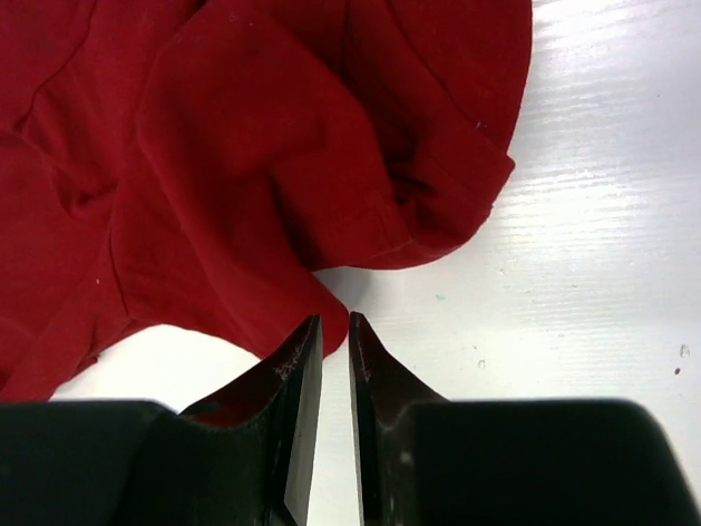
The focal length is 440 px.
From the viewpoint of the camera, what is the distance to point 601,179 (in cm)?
17.7

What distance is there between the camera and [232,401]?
78 mm

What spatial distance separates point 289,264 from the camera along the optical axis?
17.3cm

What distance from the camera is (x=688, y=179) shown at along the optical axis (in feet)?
0.56

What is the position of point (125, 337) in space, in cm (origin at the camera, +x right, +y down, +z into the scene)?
(-14.6, 4.8, 28.3)

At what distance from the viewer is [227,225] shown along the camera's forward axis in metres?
0.16

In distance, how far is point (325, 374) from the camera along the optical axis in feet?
0.86

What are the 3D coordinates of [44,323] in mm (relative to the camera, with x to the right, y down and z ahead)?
(-203, 40, 289)

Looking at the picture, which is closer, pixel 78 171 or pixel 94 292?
pixel 78 171

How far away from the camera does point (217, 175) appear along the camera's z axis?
0.15 m

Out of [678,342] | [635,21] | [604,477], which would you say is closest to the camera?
[604,477]

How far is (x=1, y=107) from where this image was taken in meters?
0.21

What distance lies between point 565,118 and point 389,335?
13.3cm

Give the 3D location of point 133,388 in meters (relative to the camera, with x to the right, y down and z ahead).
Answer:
(-0.154, 0.089, 0.310)

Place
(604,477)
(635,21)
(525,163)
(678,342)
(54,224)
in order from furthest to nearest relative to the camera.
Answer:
(54,224), (678,342), (525,163), (635,21), (604,477)

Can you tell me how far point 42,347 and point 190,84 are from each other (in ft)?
0.80

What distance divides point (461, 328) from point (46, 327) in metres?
0.27

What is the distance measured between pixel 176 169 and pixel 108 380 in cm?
23.1

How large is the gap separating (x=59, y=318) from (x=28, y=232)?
0.190 feet

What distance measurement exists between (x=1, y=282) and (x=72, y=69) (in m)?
0.17

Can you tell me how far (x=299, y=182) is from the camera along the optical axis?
0.549 feet

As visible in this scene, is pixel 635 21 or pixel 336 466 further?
pixel 336 466

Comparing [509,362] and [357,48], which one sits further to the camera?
[509,362]
